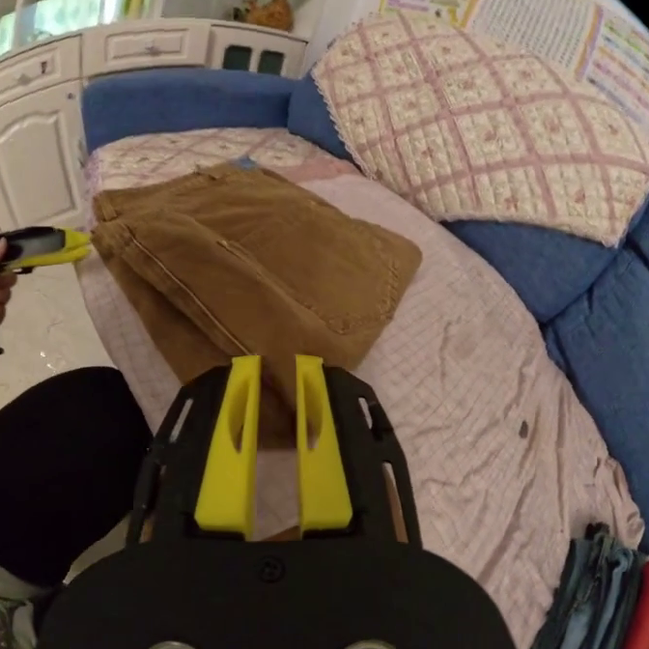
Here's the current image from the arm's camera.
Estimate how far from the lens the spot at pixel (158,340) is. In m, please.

0.400 meters

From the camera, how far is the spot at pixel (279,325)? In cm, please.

40.3 centimeters

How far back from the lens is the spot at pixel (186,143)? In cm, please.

102.2 centimeters

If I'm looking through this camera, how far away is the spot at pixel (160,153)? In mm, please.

905 millimeters

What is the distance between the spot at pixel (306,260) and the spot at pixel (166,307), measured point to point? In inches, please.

10.6 inches

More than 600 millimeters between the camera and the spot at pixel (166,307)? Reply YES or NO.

NO

